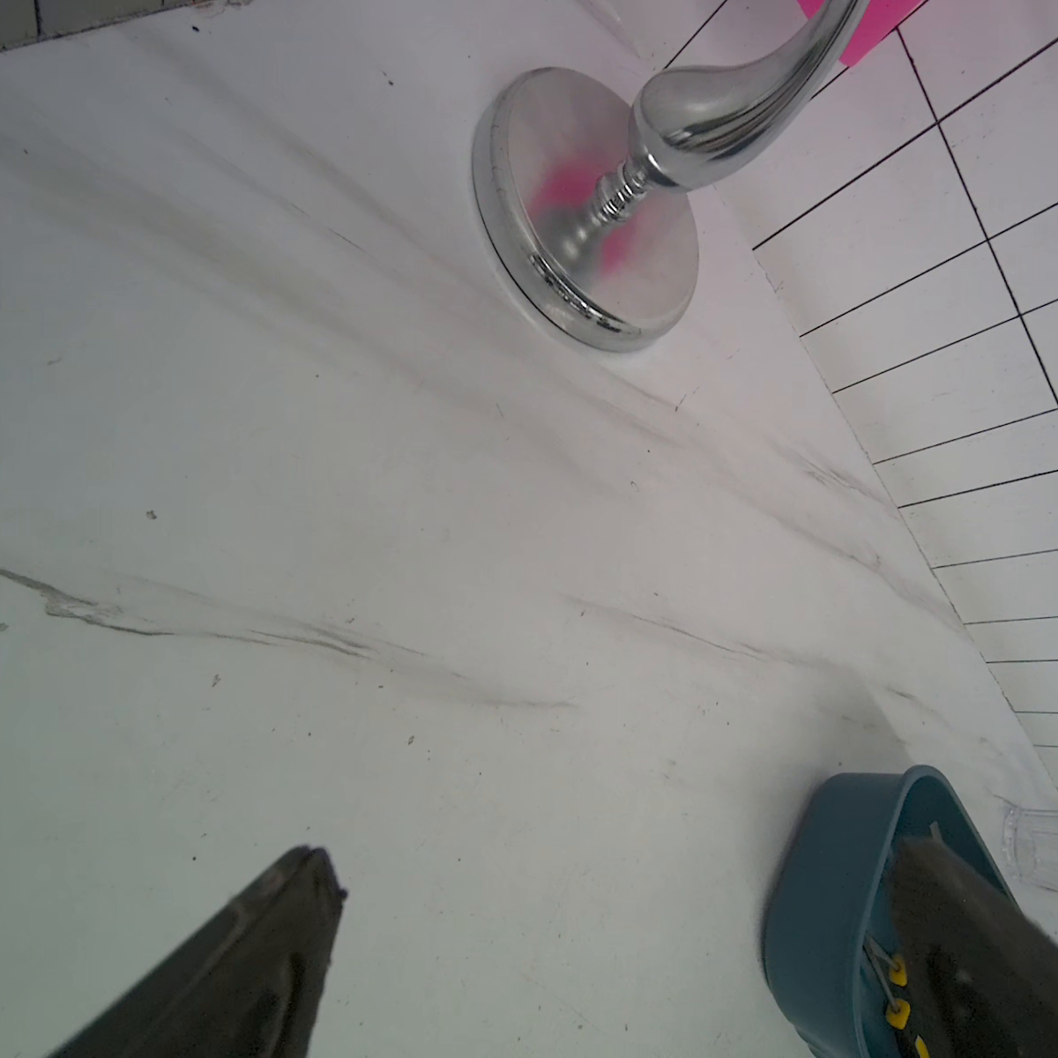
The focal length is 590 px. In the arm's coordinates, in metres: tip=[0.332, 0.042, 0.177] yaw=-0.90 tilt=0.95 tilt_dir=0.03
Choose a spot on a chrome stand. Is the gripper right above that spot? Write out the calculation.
Chrome stand: pixel (586, 167)
Going straight down, the gripper lands at: (300, 765)
Gap right in the image ≈ 0.113 m
Gap up in the image ≈ 0.292 m
Image right, in the arm's axes = (cos(yaw), sin(yaw)) = (cos(-0.90), sin(-0.90)) = (0.622, -0.783)
Image up, in the arm's axes = (-sin(yaw), cos(yaw)) = (0.783, 0.622)
Move = gap right × image right + gap up × image up = 0.113 × (0.622, -0.783) + 0.292 × (0.783, 0.622) = (0.299, 0.093) m
New position = tip + move = (0.332, 0.042) + (0.299, 0.093) = (0.631, 0.135) m
Distance to move = √(0.299² + 0.093²) = 0.313 m
Lined up (within 0.02 m)? 0.313 ≥ 0.02, so no
